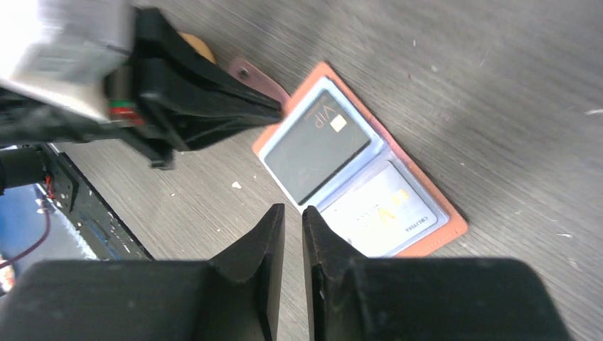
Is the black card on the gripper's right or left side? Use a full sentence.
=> The lateral correction needed for the black card is to the right.
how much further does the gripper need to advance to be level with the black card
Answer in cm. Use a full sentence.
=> The forward distance from the fingertips along the gripper's axis to the black card is 9.2 cm.
